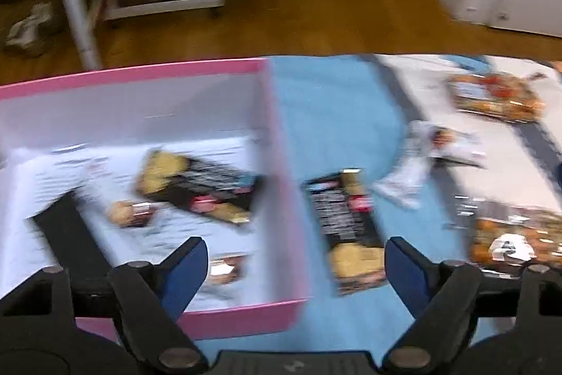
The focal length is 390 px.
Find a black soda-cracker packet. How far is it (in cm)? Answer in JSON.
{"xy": [340, 199], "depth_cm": 37.2}
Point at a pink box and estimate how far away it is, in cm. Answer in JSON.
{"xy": [25, 139], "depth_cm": 34.7}
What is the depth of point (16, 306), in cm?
6.8
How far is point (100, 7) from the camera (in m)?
1.080
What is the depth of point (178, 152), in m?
0.390
